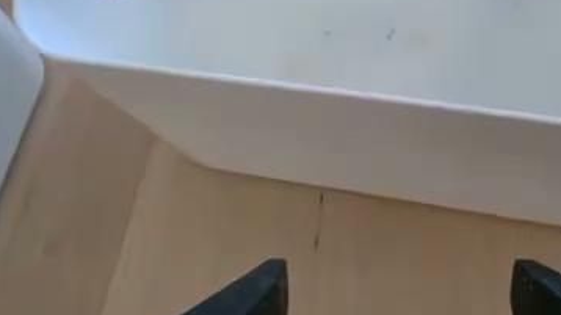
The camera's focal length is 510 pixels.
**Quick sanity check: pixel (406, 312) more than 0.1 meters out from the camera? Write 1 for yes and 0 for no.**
1

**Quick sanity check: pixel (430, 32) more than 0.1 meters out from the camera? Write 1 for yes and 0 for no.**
1

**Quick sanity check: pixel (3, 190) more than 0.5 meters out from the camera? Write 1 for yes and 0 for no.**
0

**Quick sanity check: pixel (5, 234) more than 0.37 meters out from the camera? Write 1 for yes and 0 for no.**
0

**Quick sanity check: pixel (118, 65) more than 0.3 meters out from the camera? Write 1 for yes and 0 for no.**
0

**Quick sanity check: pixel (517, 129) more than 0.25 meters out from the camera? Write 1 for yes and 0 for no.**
0

